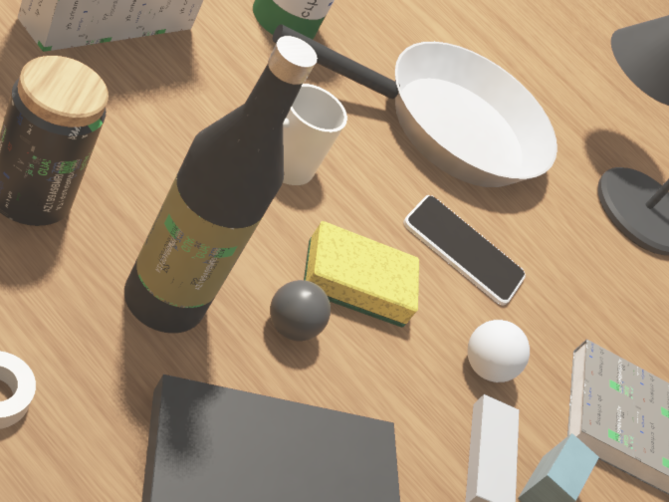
Quick one: depth of the sponge at [363, 274]? -> 95 cm
Which of these is closer to the viewer: the ball at [300, 310] or the phone at [465, 249]? -> the ball
So how far away from us is the bottle at [217, 199] in this picture? -> 72 cm
Need depth of the spot at [570, 438] from the camera. -> 91 cm
is the spot at [593, 385] closer than 200 cm to the camera
Yes or no? -> yes
Could you check which is nearer to the camera, the spot at [198, 408] or the spot at [495, 98]? -> the spot at [198, 408]
farther from camera: the spot at [555, 53] or the spot at [141, 268]? -> the spot at [555, 53]
I want to know how far the spot at [339, 437] is from the camera. -> 82 cm
